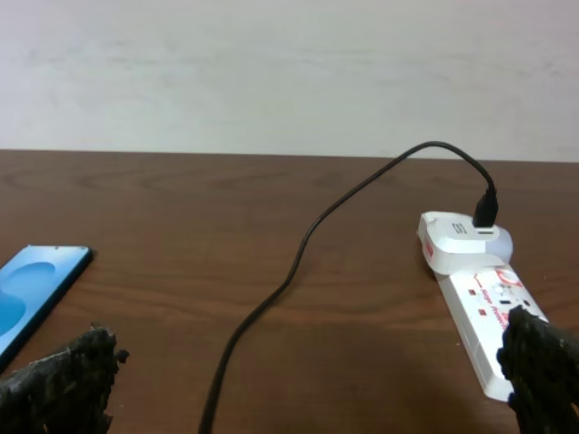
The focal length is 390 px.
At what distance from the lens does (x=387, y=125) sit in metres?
0.58

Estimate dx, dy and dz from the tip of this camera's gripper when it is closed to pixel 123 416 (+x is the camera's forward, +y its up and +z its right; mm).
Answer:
(157, -94, -108)

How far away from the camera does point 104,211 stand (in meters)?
0.47

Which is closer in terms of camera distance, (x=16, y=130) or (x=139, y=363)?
(x=139, y=363)

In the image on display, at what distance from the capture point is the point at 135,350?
0.974ft

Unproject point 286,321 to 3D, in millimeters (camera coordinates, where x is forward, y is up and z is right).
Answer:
(321, -85, -2)

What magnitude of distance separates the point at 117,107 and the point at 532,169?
2.077 feet

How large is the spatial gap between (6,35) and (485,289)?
27.18 inches

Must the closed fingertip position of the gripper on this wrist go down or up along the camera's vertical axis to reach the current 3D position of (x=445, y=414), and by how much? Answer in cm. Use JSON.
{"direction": "down", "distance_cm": 9.4}

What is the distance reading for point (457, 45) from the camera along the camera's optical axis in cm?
51.7

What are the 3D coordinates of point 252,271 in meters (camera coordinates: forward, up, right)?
(0.374, -0.052, -0.035)

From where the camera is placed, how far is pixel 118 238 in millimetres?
422

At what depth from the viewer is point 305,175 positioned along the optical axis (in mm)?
553

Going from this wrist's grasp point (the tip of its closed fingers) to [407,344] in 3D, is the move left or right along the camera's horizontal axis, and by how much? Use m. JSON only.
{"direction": "right", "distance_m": 0.090}

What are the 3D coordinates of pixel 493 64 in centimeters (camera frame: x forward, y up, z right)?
(52.7, 20.9, 28.0)

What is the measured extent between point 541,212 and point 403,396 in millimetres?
331

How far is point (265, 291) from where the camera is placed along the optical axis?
1.157 ft

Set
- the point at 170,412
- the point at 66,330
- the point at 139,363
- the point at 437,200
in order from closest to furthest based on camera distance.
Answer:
the point at 170,412 < the point at 139,363 < the point at 66,330 < the point at 437,200

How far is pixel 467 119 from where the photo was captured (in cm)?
56.8

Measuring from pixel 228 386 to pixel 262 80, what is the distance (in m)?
0.43

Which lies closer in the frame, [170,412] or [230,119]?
[170,412]

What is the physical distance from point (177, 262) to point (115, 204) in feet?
0.51

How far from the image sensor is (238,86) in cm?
56.7

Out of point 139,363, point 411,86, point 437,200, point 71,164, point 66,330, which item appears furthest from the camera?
point 71,164

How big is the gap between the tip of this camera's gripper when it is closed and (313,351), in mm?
212

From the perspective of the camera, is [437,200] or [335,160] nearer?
[437,200]

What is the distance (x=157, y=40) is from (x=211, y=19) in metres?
0.08
